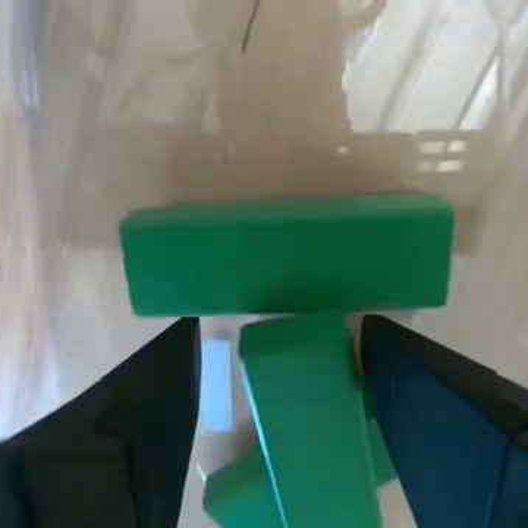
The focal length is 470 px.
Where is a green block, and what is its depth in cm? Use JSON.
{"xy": [348, 254], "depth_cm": 9.6}
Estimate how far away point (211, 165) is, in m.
0.11
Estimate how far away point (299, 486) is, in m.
0.10
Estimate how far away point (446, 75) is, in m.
0.10
